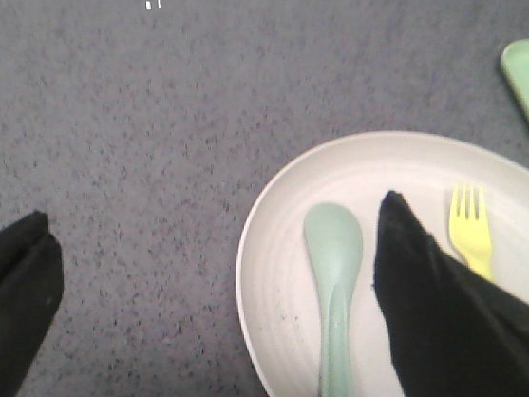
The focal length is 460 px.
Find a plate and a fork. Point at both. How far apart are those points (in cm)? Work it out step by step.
Plate: at (286, 255), depth ≈ 29.6 cm
Fork: at (470, 231), depth ≈ 30.2 cm
Gap across the image ≈ 12.0 cm
Depth gap = 30.2 - 29.6 = 0.6 cm
Distance = sqrt(gap across the image^2 + depth gap^2) = sqrt(12.0^2 + 0.6^2) = 12.0 cm
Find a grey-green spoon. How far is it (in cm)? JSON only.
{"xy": [334, 263], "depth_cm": 28.2}
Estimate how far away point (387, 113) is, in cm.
38.2
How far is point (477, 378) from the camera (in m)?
0.07
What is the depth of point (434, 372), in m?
0.08
